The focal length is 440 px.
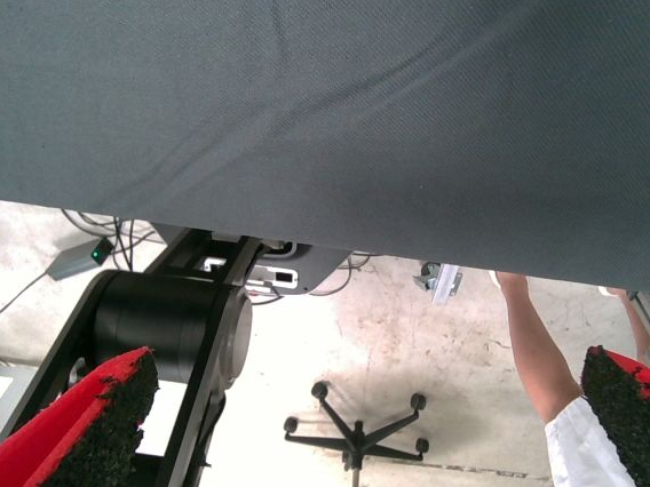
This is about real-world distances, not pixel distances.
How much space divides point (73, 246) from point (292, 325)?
2.697 ft

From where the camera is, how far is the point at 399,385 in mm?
1846

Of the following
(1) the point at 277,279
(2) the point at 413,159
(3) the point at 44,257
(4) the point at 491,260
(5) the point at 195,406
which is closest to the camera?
(2) the point at 413,159

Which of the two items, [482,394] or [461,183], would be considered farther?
[482,394]

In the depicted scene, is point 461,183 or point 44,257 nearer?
point 461,183

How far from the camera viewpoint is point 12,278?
169.8cm

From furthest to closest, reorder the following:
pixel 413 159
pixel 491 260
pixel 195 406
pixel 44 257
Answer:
pixel 44 257 > pixel 195 406 > pixel 491 260 > pixel 413 159

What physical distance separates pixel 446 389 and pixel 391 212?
5.961 ft

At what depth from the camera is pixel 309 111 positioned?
164mm

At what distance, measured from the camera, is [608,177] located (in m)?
0.166

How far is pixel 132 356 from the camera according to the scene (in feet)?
0.288

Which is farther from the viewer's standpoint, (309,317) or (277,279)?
(309,317)

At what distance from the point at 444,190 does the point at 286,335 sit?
1590 mm

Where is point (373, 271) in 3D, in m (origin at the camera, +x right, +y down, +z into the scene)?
(0.160, 0.092, 1.450)

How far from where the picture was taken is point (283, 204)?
7.48 inches

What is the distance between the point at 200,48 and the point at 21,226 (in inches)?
66.48

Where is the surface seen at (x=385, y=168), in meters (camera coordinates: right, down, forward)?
(0.024, -0.029, 0.175)

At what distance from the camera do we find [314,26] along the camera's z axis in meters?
0.146

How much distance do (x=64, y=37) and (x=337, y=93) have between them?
0.317ft

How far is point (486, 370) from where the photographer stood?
1.718 meters

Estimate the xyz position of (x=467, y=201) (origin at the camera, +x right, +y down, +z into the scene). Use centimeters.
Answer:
(5.8, -1.7, 18.0)

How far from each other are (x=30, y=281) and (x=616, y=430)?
2015mm

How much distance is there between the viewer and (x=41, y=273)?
1.658 metres
